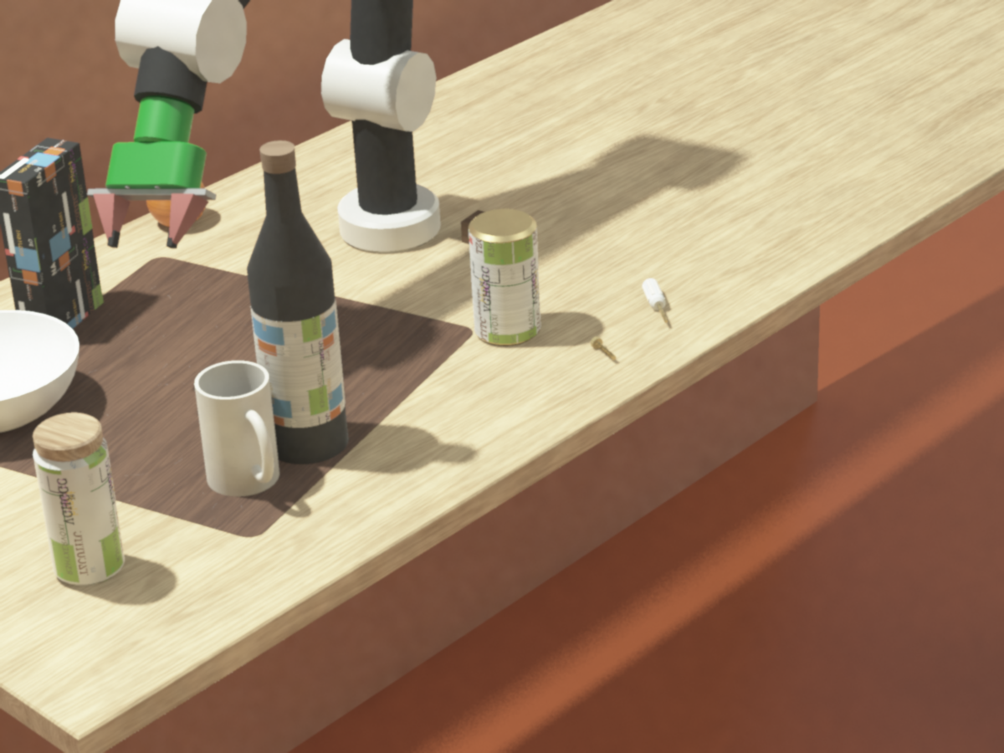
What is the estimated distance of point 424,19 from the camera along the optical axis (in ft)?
9.89

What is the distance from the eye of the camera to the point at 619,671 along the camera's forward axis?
11.234ft

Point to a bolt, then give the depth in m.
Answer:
(599,345), 2.328 m

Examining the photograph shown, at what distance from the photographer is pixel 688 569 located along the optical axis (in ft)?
11.91

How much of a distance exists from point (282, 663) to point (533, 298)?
106.3 cm

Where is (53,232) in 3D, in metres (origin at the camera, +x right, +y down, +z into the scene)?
(-0.442, -0.142, 2.353)

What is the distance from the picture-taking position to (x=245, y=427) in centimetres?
210.5

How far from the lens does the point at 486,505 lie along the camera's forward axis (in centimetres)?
214.6

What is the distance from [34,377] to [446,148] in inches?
24.96

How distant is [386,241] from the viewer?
8.258 feet

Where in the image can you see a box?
[49, 233]

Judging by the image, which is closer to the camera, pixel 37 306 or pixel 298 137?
pixel 37 306

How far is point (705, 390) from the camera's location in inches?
148.34

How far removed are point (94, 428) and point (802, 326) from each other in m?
2.11

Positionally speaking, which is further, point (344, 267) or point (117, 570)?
point (344, 267)

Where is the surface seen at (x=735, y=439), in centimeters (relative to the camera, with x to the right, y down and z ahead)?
(37.9, 10.3, 387.9)

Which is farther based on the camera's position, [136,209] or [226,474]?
[136,209]

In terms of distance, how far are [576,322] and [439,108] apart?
1.790ft

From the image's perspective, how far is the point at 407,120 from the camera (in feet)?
8.08
